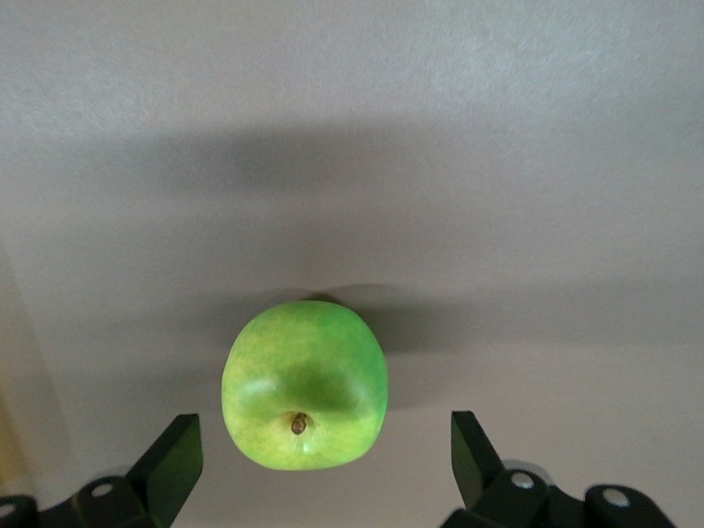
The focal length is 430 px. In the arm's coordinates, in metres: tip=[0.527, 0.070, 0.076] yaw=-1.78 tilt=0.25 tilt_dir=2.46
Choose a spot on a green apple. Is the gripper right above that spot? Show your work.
Green apple: pixel (304, 376)
Going straight down, the gripper lands at: (333, 392)
Offset right in the image: about -0.012 m
Offset up in the image: about 0.007 m
Image right, in the arm's axes = (cos(yaw), sin(yaw)) = (cos(-1.78), sin(-1.78)) = (-0.208, -0.978)
Image up, in the arm's axes = (-sin(yaw), cos(yaw)) = (0.978, -0.208)
Move = offset right * image right + offset up * image up = -0.012 * (-0.208, -0.978) + 0.007 * (0.978, -0.208) = (0.009, 0.010) m
New position = tip + move = (0.527, 0.070) + (0.009, 0.010) = (0.536, 0.080) m
Distance to move = sqrt(0.009^2 + 0.010^2) = 0.013 m
Lined up (within 0.02 m)? 0.013 < 0.02, so yes
